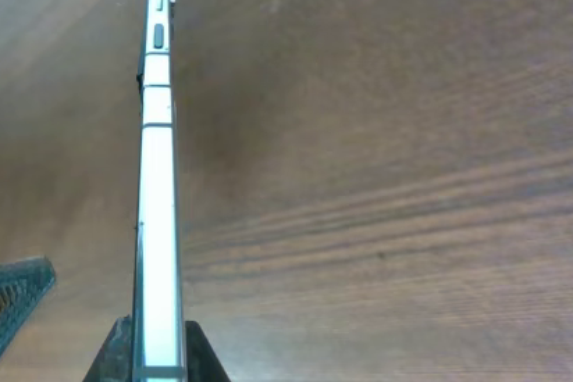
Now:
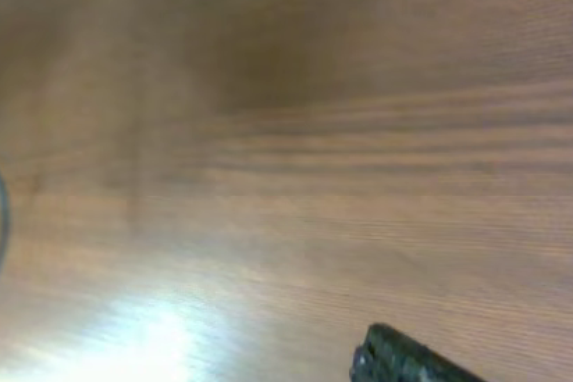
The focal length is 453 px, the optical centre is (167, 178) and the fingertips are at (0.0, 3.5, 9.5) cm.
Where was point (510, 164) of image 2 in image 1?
[398, 251]
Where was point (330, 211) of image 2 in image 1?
[278, 306]
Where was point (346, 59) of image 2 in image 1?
[266, 180]
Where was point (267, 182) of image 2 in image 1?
[226, 288]
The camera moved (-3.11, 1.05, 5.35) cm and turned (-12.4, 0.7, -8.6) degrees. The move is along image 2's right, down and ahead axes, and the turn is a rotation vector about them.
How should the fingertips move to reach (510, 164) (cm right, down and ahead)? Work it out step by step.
Match in image 1: (398, 251)
Lens distortion: small
Without the rotation = (398, 251) rotated by (12.4, -0.7, 8.6) degrees = (381, 185)
Shift in x = 381 − 510 = -129 px
Pixels from centre = 381 − 167 = 214 px
Depth = (focal length × move right − pixels from centre × move ahead) ÷ shift = (453 × (-3.11) − 214 × 5.35) ÷ (-129) = (-1408.83 − 1144.9) ÷ (-129) = -2553.73 ÷ (-129) = 19.8 cm
Right of the camera ≈ 15.2 cm
Down from the camera ≈ -0.6 cm
Offset = (right, down, depth) − fingertips = (15.2, -0.6, 19.8) − (0.0, 3.5, 9.5) = (15.2, -4.1, 10.3) cm
Would the fingertips close on that exact spot? no
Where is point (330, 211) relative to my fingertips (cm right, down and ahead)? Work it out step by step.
Match in image 1: (278, 306)
Lens distortion: small
Without the rotation = (278, 306) rotated by (12.4, -0.7, 8.6) degrees = (256, 219)
Shift in x = 256 − 330 = -74 px
Pixels from centre = 256 − 167 = 89 px
Depth = (focal length × move right − pixels from centre × move ahead) ÷ shift = (453 × (-3.11) − 89 × 5.35) ÷ (-74) = (-1408.83 − 476.15) ÷ (-74) = -1884.98 ÷ (-74) = 25.5 cm
Right of the camera = (x − centre x) × depth ÷ focal length = (330 − 167) × 25.5 ÷ 453 = 9.2 cm
Down from the camera = (y − centre y) × depth ÷ focal length = (211 − 178) × 25.5 ÷ 453 = 1.9 cm
Offset = (right, down, depth) − fingertips = (9.2, 1.9, 25.5) − (0.0, 3.5, 9.5) = (9.2, -1.6, 16.0) cm
Would the fingertips close on that exact spot? no
